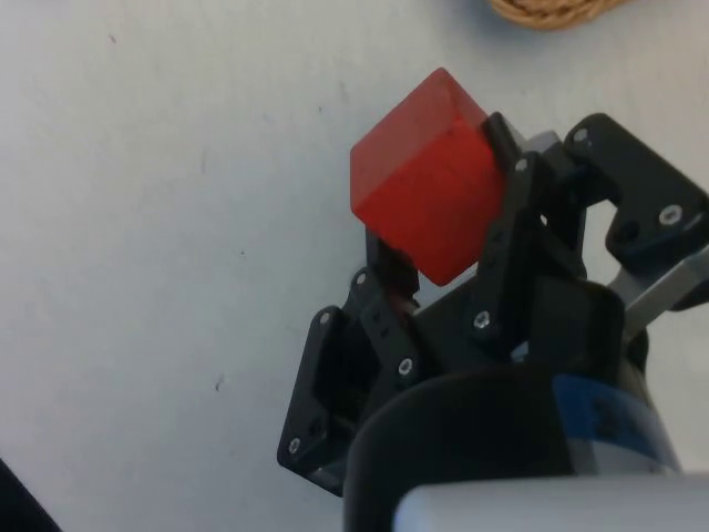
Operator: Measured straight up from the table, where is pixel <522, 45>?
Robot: 0.0 inches
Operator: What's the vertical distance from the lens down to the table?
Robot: 15.0 inches
